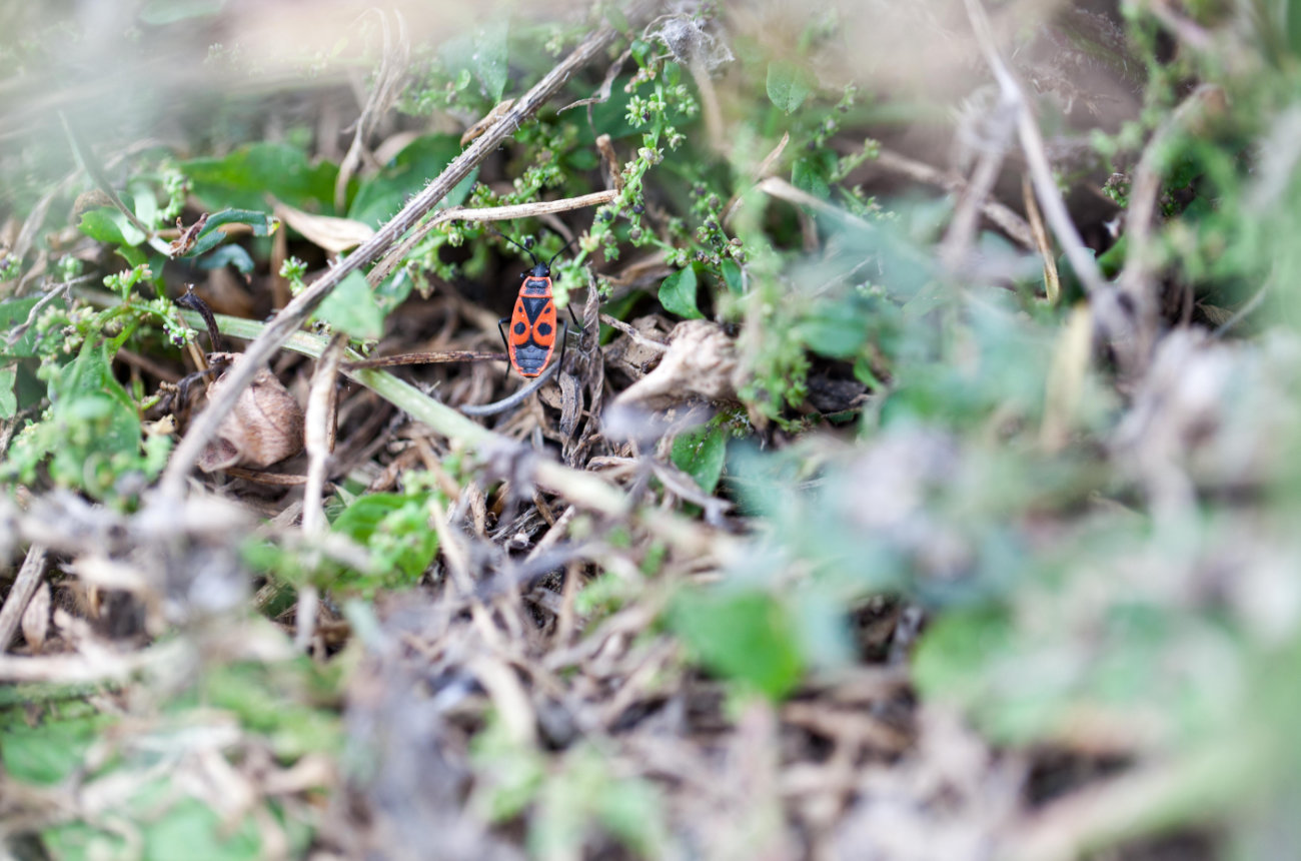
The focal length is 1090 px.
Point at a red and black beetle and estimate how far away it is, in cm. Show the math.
Position in the image: (532, 317)
Edge pixels: (527, 376), (532, 250)
Size in the image = sqrt((532 - 527)**2 + (376 - 250)**2) = 126 px
True size ~ 1.1 cm
Depth = focal length * true size / size in the image = 1090 * 1.1 / 126 = 9.5 cm
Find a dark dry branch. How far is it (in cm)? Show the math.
Position in the image: (362, 259)
Edge pixels: (159, 486), (607, 25)
Size in the image = sqrt((607 - 159)**2 + (486 - 25)**2) = 643 px
True size ~ 5.0 cm
Depth = focal length * true size / size in the image = 1090 * 5.0 / 643 = 8.5 cm
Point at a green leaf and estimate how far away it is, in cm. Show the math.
Position in the image: (263, 178)
Edge pixels: (181, 169), (333, 182)
Size in the image = sqrt((333 - 181)**2 + (182 - 169)**2) = 153 px
True size ~ 1.4 cm
Depth = focal length * true size / size in the image = 1090 * 1.4 / 153 = 10.0 cm
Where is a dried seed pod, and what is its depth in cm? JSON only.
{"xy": [689, 368], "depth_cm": 7.9}
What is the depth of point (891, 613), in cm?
6.8
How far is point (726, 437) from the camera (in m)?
0.082
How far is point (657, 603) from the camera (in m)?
0.065
